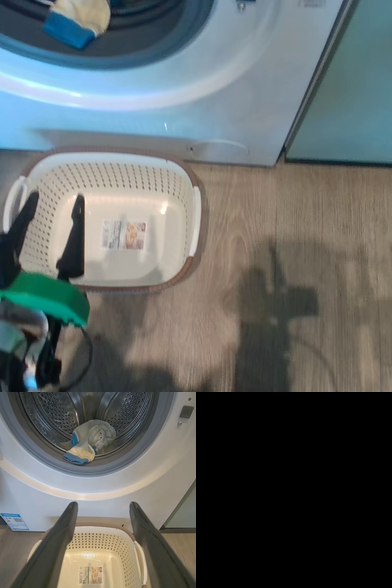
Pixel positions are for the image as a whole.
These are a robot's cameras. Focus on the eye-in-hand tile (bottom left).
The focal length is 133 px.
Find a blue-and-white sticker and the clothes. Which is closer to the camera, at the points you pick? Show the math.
Blue-and-white sticker: pixel (14, 522), depth ≈ 49.2 cm
Clothes: pixel (90, 443), depth ≈ 42.0 cm
Comparison: 42.0 < 49.2
Answer: clothes
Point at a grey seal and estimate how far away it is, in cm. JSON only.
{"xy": [105, 471], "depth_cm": 35.4}
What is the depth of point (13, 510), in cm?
43.8
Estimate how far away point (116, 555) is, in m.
0.51
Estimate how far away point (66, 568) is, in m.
0.47
